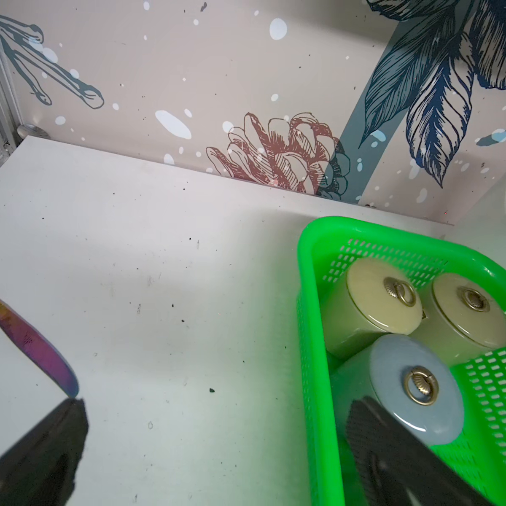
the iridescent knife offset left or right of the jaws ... left by 0.22 m
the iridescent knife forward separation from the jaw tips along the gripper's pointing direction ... 0.16 m
